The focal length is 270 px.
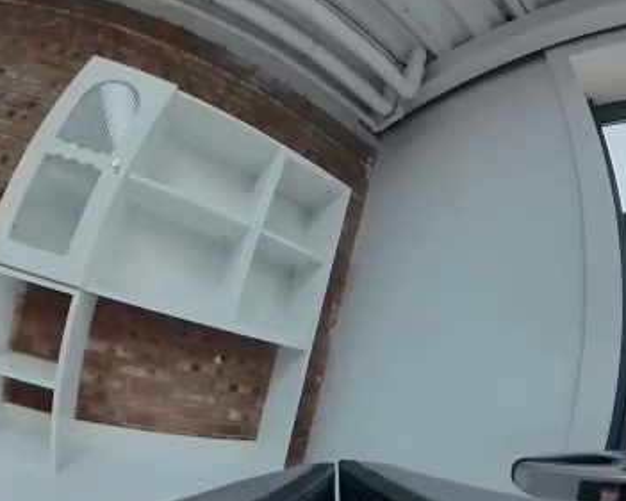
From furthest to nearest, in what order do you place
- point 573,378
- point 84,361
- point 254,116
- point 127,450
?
point 254,116
point 84,361
point 127,450
point 573,378

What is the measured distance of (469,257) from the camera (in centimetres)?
84.8

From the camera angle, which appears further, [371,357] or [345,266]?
[345,266]

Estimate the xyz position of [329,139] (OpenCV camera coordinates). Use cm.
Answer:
(8.4, -62.2, 151.8)

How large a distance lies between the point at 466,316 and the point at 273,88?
140.3 centimetres

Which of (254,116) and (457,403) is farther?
(254,116)

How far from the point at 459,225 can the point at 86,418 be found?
1.53m

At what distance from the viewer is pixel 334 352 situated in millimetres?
1219

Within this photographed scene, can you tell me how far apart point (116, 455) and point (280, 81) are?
179.2cm

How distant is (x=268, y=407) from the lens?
3.046 ft

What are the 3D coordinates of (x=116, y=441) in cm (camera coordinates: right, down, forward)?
(-66.7, 57.6, 62.1)

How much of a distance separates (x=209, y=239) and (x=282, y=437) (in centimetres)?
76.5

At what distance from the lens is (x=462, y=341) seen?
0.73 m

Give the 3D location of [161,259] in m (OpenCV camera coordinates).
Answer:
(-0.521, 0.011, 0.876)

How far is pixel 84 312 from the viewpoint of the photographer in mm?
624

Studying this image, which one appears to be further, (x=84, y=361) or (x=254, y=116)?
(x=254, y=116)

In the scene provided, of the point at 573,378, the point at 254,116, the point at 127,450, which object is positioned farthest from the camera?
the point at 254,116

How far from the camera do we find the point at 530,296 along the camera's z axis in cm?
61.7

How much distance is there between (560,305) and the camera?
53.5 centimetres

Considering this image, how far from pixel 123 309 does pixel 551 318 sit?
1.34 meters

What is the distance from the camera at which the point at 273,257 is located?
1.04 m

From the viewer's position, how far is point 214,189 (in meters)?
1.03

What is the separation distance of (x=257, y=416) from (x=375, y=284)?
31.39 inches
